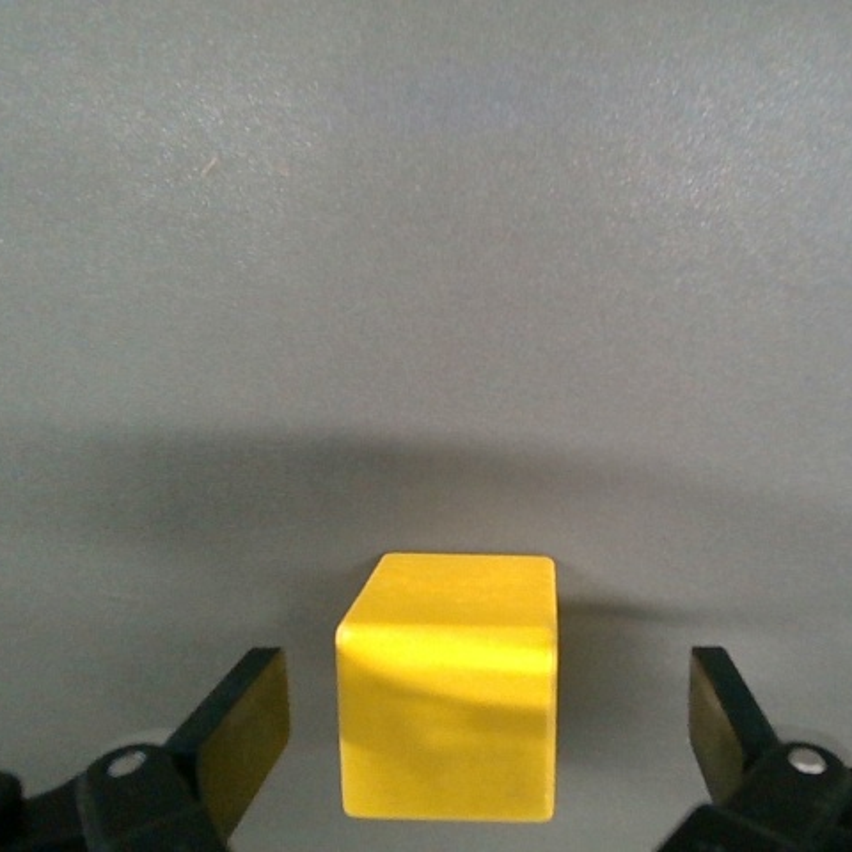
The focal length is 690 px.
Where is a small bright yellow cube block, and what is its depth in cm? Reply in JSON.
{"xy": [446, 638], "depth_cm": 15.0}
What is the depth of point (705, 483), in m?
0.196
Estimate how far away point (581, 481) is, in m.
0.196
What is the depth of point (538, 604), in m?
0.166
